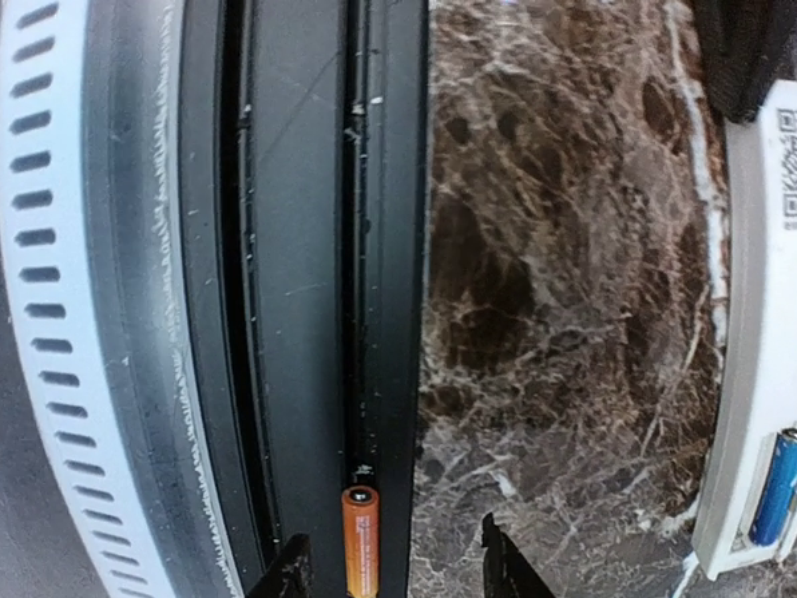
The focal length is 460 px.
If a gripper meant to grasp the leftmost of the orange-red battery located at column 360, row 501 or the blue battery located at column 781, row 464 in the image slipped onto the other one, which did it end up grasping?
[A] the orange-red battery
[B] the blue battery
[B]
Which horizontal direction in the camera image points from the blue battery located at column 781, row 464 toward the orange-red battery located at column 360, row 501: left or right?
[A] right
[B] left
[B]
